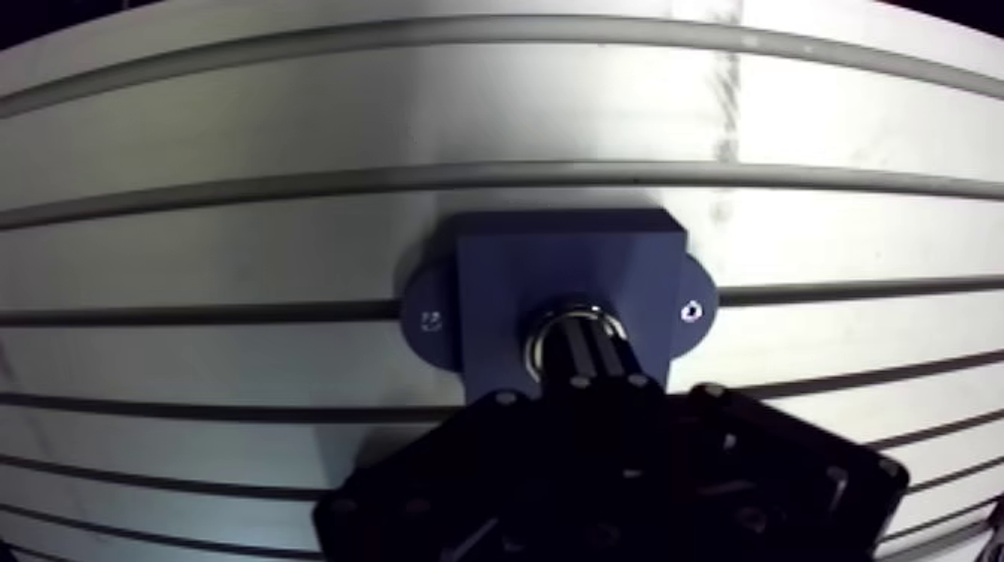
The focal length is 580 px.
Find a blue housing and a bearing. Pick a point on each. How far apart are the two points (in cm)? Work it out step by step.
Blue housing: at (508, 277), depth ≈ 18.4 cm
Bearing: at (556, 320), depth ≈ 17.7 cm
Gap across the image ≈ 2.0 cm
Depth gap = 18.4 - 17.7 = 0.7 cm
Distance = √(gap across the image² + depth gap²) = √(2.0² + 0.7²) = 2.1 cm
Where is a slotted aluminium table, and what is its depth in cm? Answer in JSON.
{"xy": [299, 118], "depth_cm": 18.3}
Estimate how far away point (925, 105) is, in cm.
17.9
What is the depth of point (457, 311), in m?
0.203
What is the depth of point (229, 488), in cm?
26.1
